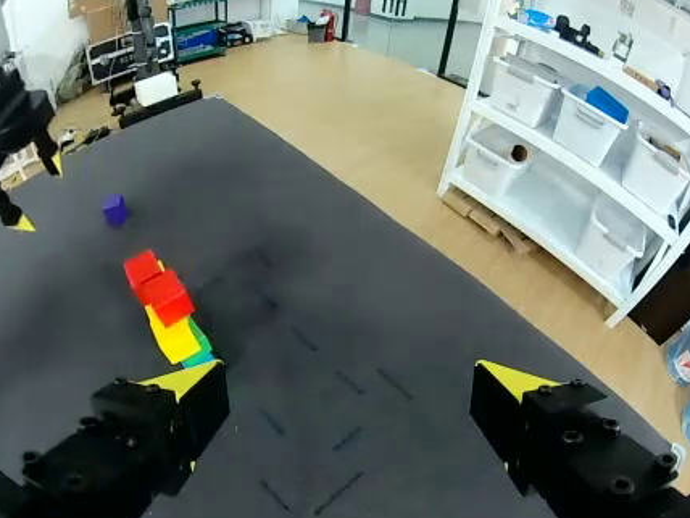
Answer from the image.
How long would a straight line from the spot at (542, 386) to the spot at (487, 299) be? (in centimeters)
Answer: 35.1 cm
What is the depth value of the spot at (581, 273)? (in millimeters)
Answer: 1251 mm
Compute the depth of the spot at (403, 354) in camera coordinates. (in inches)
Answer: 13.8 in
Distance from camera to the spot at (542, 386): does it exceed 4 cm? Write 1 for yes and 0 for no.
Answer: 1
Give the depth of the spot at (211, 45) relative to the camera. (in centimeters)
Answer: 296.8 cm
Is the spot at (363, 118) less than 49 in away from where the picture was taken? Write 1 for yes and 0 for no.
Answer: 0
